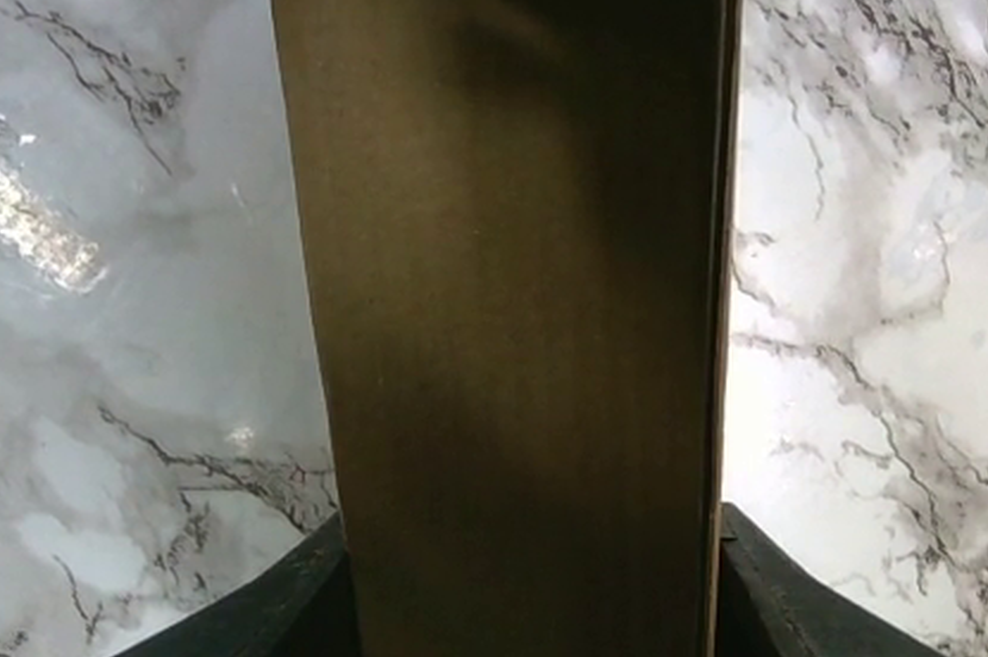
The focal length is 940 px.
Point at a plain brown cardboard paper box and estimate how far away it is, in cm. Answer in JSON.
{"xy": [510, 120], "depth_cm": 10.2}
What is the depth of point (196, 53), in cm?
18.7
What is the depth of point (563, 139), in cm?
10.2
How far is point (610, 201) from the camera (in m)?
0.10
